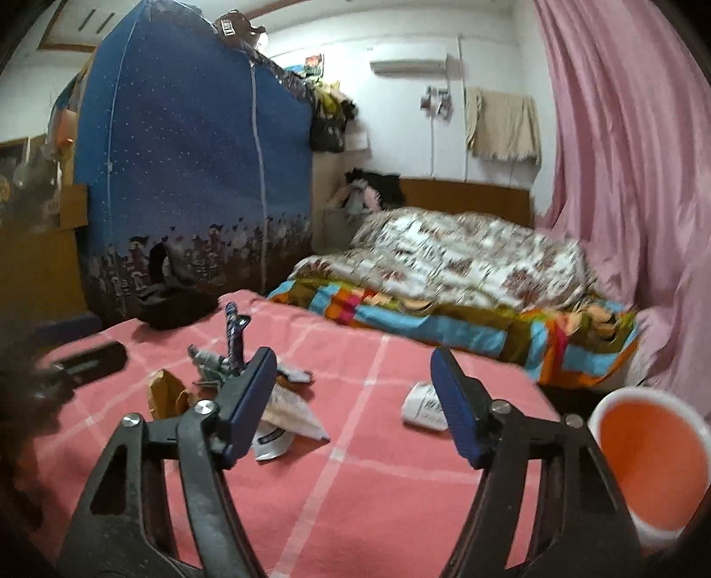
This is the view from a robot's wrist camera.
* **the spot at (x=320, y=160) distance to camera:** 2160 millimetres
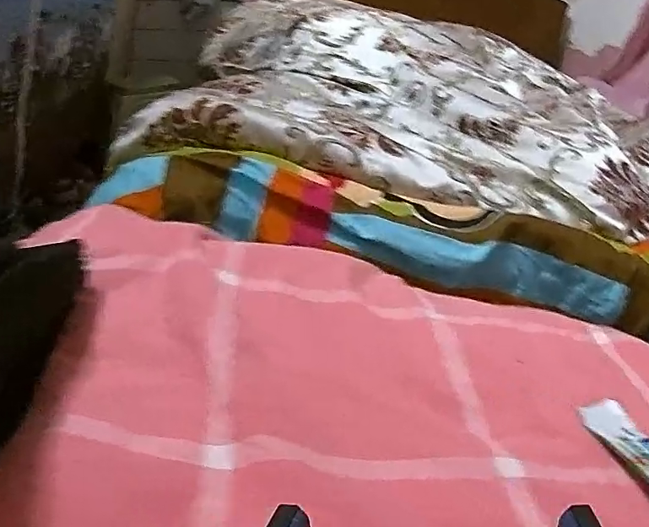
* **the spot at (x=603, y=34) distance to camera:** 2044 millimetres
